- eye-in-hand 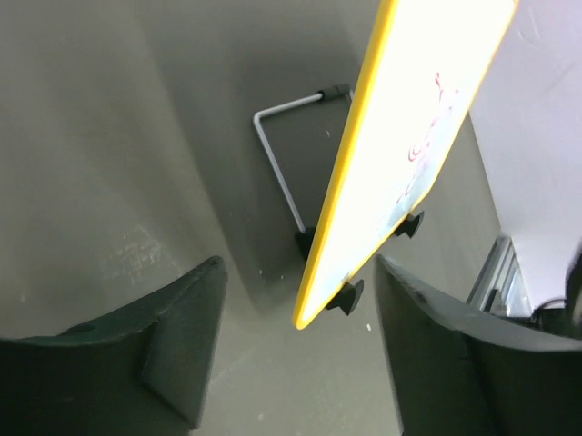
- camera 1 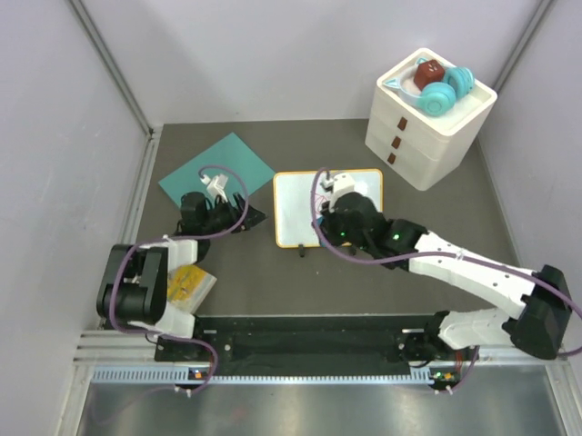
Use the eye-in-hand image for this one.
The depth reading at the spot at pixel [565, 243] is 736 mm.
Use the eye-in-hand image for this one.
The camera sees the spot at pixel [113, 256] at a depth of 177 mm.
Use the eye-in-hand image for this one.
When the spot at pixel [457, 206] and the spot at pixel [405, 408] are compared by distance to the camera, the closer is the spot at pixel [405, 408].
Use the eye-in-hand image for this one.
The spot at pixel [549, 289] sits 796 mm from the camera.
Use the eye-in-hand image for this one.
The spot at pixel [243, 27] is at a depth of 271 mm.
